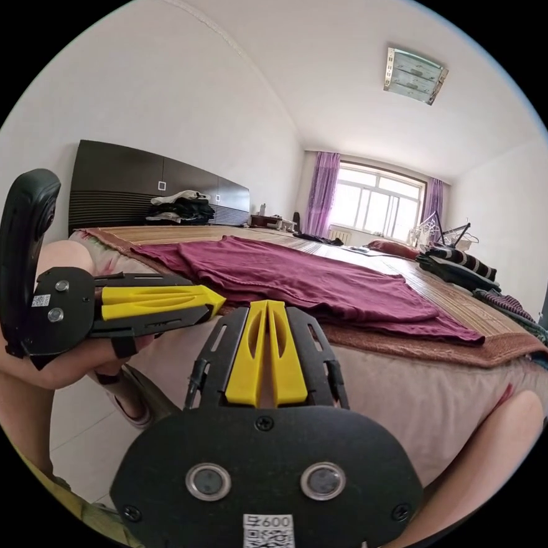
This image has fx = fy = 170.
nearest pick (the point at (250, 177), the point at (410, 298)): The point at (410, 298).
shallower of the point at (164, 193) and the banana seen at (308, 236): Can't see any banana.
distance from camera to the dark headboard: 0.91 metres.
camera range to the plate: Plate not found.
